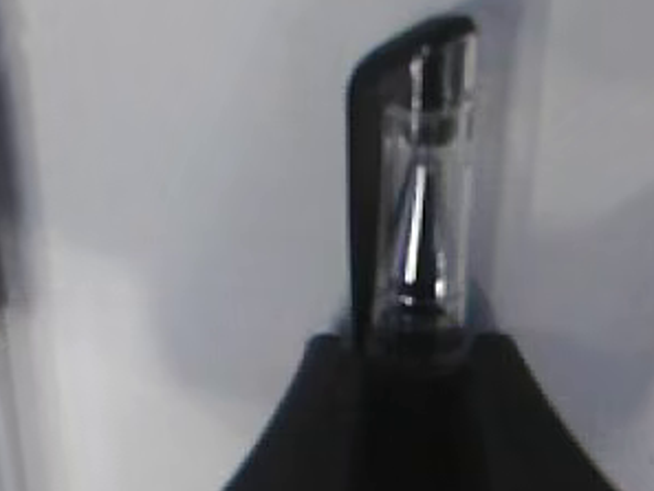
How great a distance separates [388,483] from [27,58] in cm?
5.8

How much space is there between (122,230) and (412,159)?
34 mm

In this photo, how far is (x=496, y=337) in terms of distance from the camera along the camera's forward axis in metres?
0.114

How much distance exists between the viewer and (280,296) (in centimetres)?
12.2

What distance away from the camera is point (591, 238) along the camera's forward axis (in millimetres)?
114

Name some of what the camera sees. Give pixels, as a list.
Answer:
- clear pen (423, 175)

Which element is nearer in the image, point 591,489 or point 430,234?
point 591,489

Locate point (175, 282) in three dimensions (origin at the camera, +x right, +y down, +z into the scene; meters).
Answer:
(-0.017, 0.004, 0.123)

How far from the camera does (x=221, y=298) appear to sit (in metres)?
0.123

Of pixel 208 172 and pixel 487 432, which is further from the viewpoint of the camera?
pixel 208 172

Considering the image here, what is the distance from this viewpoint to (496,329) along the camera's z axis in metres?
0.119

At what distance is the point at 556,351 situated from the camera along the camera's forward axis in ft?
0.391

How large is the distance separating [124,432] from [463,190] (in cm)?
5.1

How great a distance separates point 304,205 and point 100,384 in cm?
3.3

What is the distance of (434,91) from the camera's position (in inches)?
4.17

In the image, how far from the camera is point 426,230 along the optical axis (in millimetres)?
110

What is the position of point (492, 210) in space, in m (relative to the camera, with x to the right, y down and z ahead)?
(0.018, -0.004, 0.114)
